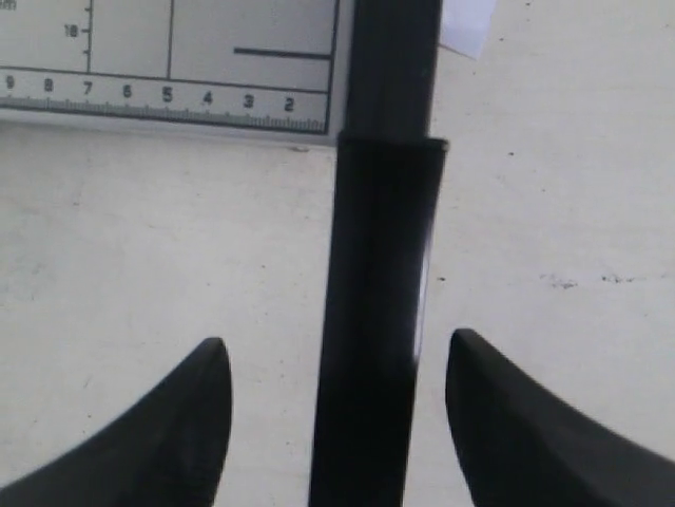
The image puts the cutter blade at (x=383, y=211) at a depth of 9 cm.
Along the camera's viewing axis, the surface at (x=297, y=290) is 17 cm out.
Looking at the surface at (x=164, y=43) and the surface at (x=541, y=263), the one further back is the surface at (x=541, y=263).
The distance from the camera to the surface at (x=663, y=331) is 16 cm.
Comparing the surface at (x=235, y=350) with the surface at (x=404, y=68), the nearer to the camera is the surface at (x=404, y=68).
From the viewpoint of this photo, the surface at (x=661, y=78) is 15 cm away.
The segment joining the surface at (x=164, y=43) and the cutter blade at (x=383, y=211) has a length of 7 cm.
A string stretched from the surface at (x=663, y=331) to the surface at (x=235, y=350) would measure 13 cm.
